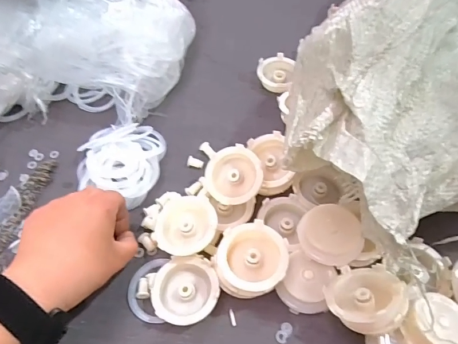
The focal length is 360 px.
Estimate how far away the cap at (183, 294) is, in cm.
30.3
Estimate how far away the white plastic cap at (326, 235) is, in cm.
31.0
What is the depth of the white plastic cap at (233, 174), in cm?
34.6
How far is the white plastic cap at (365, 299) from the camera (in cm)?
27.9
